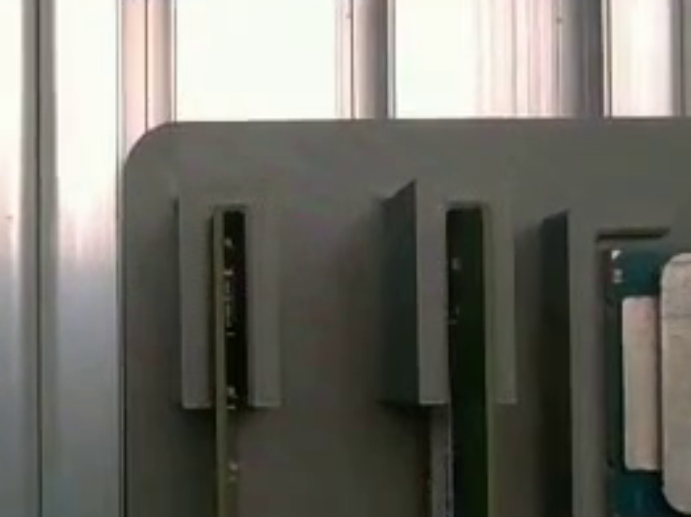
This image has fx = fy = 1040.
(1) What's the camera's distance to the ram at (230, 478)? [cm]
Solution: Its depth is about 16.5 cm.
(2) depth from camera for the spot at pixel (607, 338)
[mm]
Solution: Its depth is about 181 mm.
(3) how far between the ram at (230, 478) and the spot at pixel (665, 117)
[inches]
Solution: Close to 4.0 in.
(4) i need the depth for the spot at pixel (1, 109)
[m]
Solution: Its depth is about 0.186 m.
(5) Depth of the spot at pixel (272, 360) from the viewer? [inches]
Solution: Somewhere near 6.3 in.
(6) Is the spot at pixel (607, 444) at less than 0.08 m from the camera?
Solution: nope
